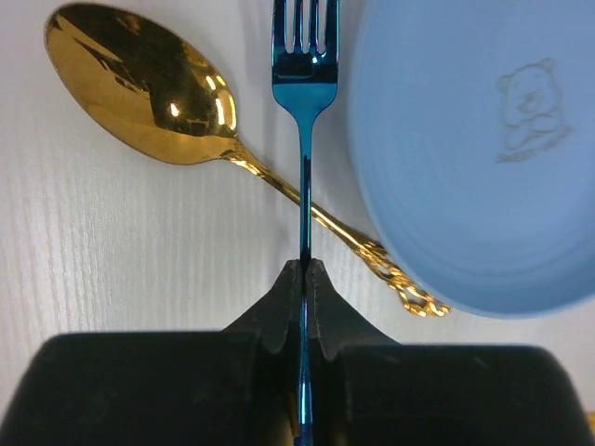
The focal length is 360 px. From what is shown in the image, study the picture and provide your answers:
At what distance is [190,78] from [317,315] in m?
0.09

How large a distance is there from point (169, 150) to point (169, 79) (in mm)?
25

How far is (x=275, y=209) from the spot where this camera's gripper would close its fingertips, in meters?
0.03

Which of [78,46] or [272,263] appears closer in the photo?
[78,46]

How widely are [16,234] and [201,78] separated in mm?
95

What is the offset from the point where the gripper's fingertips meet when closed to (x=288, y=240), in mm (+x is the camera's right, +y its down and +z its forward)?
(-7, -12, 16)

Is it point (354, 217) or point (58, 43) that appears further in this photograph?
point (354, 217)

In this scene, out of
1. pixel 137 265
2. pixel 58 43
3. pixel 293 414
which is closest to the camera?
pixel 293 414

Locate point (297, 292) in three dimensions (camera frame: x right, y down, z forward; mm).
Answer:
(-1, 20, 107)

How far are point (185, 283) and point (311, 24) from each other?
11.5 centimetres

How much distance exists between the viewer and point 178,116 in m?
0.13

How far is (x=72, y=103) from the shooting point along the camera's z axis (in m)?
0.13

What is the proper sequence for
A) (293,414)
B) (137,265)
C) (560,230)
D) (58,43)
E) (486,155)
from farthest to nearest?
1. (560,230)
2. (486,155)
3. (137,265)
4. (58,43)
5. (293,414)

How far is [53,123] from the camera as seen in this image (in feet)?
0.44

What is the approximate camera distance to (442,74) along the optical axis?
0.528ft

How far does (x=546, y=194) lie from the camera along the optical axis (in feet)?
0.62

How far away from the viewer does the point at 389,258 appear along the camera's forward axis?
17.9 centimetres

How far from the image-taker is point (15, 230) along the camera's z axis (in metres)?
0.14

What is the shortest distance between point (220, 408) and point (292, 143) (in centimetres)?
13.4

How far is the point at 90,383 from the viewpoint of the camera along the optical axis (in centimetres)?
3.1

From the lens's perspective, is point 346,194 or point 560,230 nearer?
point 346,194

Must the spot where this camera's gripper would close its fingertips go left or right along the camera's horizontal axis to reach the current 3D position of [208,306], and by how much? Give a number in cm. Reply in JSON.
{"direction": "left", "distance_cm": 4.4}

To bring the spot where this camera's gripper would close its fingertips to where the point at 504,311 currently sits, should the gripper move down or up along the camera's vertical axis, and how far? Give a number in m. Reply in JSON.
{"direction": "down", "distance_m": 0.026}

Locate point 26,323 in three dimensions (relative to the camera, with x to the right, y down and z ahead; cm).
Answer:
(-11.5, 4.2, 15.0)

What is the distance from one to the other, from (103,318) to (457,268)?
0.17m

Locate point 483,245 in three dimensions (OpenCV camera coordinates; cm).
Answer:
(9.5, 1.2, 18.9)

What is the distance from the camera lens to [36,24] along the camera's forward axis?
0.12 m
